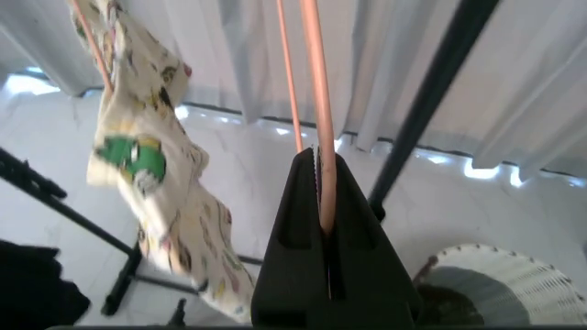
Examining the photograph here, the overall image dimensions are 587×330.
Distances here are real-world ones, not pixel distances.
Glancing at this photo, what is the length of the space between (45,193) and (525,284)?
1.16 meters

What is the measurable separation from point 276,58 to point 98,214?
956mm

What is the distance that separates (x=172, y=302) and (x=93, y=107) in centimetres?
107.6

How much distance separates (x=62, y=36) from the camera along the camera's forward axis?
4.290 ft

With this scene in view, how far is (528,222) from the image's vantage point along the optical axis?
3.757 ft

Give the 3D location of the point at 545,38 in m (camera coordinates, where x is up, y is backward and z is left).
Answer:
(0.359, -0.829, -0.721)

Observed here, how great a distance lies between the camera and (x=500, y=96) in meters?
1.03

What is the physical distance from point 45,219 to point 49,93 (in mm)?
745

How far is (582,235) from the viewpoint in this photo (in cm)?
112.2

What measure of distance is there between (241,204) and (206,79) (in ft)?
2.00

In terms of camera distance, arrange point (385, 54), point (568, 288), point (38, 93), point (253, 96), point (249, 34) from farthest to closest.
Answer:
point (38, 93), point (253, 96), point (249, 34), point (385, 54), point (568, 288)

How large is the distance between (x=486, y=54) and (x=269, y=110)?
863 millimetres

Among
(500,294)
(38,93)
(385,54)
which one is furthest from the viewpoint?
(38,93)

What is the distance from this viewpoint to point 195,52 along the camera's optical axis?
4.054 ft

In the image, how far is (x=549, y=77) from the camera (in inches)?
34.73

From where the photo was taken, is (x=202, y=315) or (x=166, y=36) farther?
(x=166, y=36)

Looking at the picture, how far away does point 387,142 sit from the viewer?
133.8 centimetres

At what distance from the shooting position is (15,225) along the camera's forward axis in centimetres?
115.3

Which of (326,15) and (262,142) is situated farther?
(262,142)

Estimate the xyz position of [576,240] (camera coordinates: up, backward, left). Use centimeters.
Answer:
(-28.8, -110.8, -108.2)

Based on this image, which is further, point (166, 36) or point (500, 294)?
point (166, 36)

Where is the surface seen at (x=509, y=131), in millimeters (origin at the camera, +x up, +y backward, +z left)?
(124, -1079, -803)

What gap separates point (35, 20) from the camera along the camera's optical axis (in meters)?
1.22
